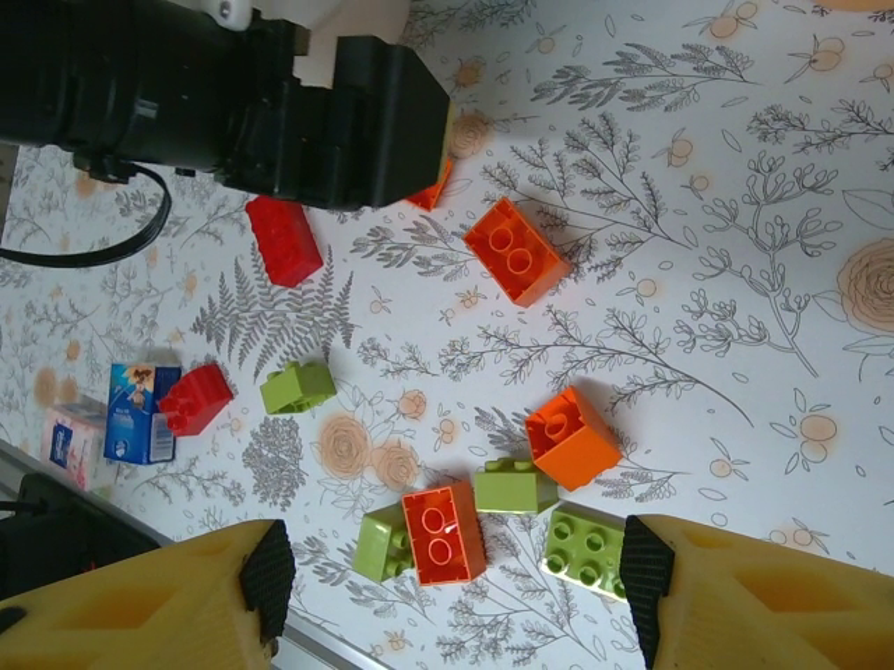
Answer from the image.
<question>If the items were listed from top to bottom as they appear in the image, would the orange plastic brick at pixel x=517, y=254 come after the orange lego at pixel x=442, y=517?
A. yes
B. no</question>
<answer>B</answer>
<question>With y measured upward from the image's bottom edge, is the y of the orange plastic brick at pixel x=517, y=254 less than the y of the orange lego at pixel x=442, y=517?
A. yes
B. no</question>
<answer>B</answer>
